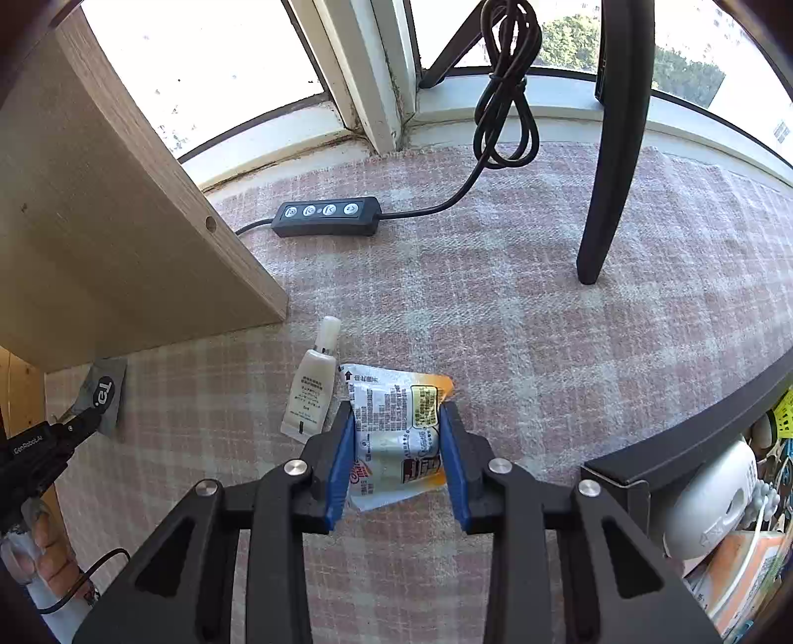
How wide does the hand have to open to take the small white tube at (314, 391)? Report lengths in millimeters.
about 22 mm
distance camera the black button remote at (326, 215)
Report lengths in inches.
about 6.4 in
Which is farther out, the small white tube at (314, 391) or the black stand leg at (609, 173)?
the small white tube
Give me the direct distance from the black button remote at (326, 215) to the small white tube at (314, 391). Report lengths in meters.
about 0.099 m
